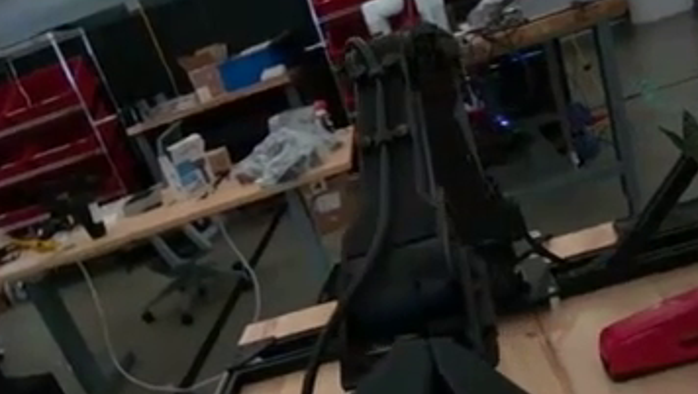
Operator: Between point x=67, y=161 and point x=183, y=263, what's closest to the camera?
Robot: Point x=183, y=263.
Operator: What distance is point x=659, y=389 from the camera at?
Robot: About 550 mm.
Operator: Which is the more faraway one, point x=426, y=179 or point x=49, y=130?
Robot: Point x=49, y=130.
Operator: Is point x=383, y=100 at a shallower depth than point x=365, y=236?
Robot: No.
Operator: What is the Euclidean distance between point x=67, y=161 and point x=365, y=236?
Robot: About 4541 mm.
